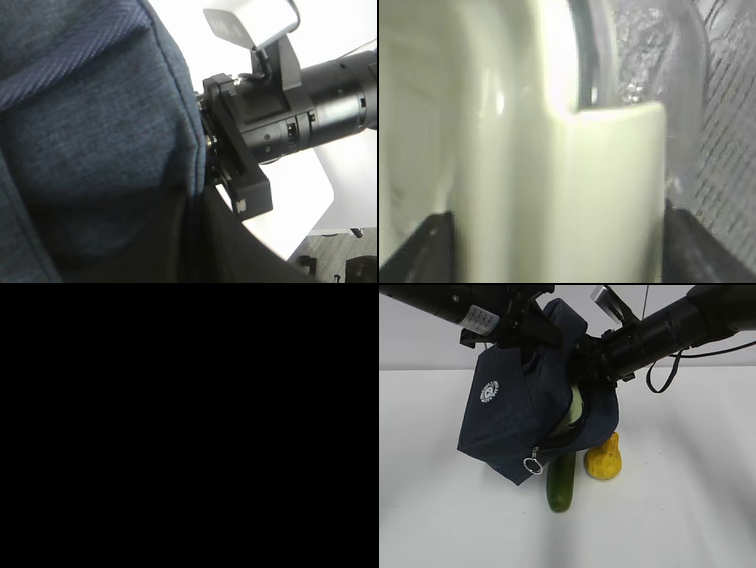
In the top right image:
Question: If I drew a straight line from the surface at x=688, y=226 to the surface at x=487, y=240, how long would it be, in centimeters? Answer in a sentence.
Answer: The distance separating the surface at x=688, y=226 and the surface at x=487, y=240 is roughly 3.6 centimeters.

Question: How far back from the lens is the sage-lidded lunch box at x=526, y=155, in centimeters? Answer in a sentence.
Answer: In camera coordinates, the sage-lidded lunch box at x=526, y=155 has a depth of 9.3 centimeters.

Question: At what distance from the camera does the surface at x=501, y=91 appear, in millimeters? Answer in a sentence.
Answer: The z-distance from the camera to the surface at x=501, y=91 is 95 millimeters.

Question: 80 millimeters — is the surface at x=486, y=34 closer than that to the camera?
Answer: No

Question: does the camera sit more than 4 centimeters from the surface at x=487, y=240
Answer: Yes

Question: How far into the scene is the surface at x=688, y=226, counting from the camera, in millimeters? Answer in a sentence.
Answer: From where the picture was taken, the surface at x=688, y=226 is about 105 millimeters away.

